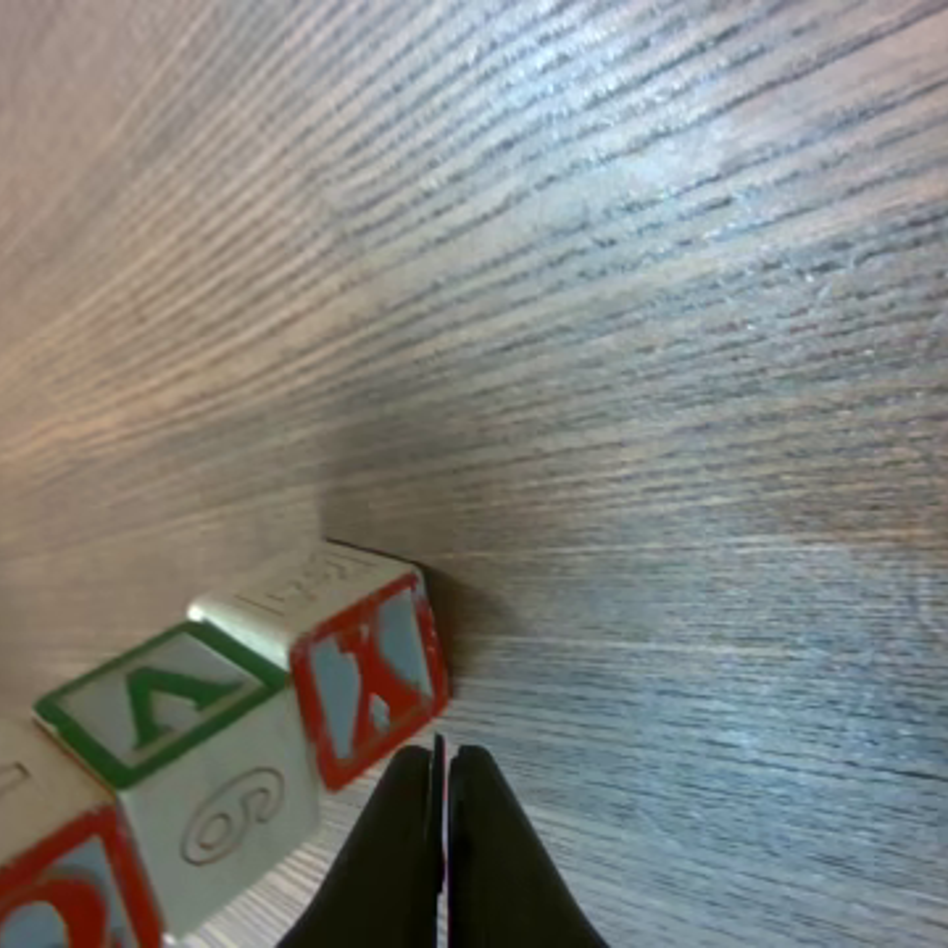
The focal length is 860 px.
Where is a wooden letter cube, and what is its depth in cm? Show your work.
Pixel: (175, 720)
Opposite edges: (134, 649), (267, 870)
Size in the image = √((267 - 134)² + (870 - 649)²) = 258 px
Real size ≈ 4.0 cm
Depth = focal length · real size / size in the image = 860 · 4.0 / 258 = 13.3 cm
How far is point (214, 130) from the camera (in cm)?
14.6
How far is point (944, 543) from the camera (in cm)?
8.5
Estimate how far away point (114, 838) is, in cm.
11.0
